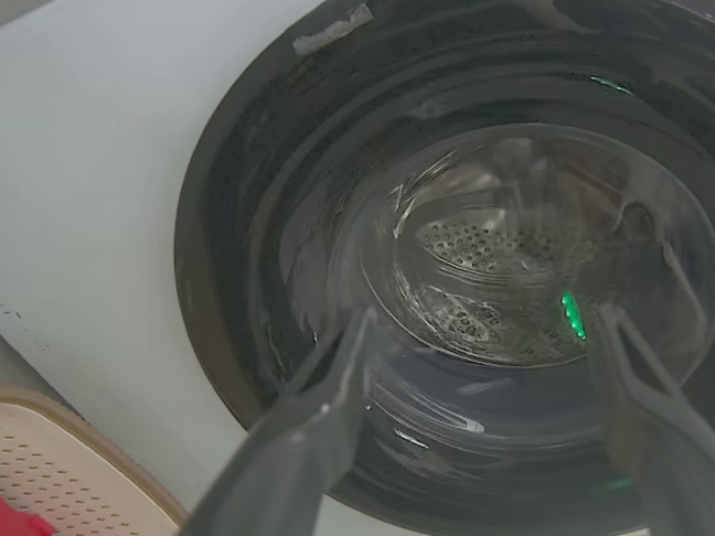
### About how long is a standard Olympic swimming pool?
A standard Olympic swimming pool is 50 metres long.

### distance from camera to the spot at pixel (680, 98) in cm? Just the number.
28.4

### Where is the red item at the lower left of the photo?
It is in or on the pale basket with small holes.

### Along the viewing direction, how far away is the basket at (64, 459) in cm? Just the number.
48.5

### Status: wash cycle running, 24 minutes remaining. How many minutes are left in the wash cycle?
There are 24 minutes left in the wash cycle.

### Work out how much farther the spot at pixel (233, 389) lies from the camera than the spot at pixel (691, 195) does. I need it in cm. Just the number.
14.5

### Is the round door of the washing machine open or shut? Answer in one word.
Shut

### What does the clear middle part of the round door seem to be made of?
It seems to be made of glass or clear plastic.

